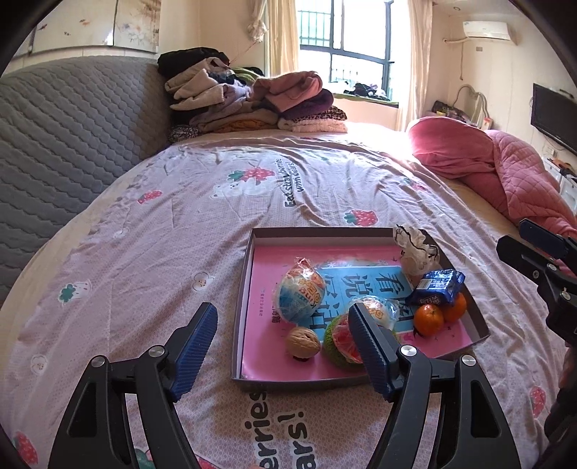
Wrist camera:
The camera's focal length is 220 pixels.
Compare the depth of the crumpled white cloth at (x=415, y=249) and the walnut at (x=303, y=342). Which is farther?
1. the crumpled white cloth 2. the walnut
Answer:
1
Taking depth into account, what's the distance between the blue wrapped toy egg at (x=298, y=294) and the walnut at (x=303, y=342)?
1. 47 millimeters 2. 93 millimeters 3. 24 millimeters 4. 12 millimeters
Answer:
1
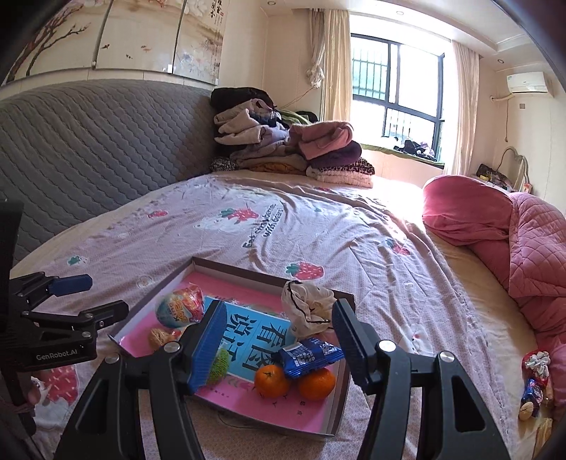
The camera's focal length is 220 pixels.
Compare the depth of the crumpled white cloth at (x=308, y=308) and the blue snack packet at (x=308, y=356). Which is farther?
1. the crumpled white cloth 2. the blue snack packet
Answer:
1
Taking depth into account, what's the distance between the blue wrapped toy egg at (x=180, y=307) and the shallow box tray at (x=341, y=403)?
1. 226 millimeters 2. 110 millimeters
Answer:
1
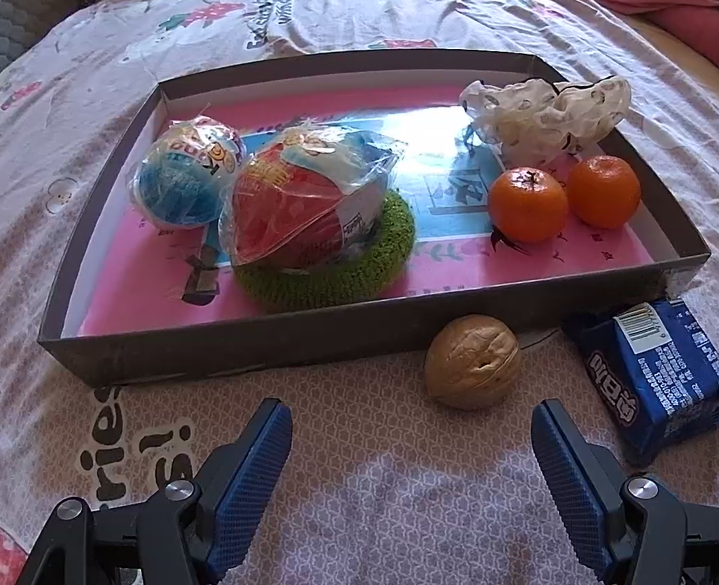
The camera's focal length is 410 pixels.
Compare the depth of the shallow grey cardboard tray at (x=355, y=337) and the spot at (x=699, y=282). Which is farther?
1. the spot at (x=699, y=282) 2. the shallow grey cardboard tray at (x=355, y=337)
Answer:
1
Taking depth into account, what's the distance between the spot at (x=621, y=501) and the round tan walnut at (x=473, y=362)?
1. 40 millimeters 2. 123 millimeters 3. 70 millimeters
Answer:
3
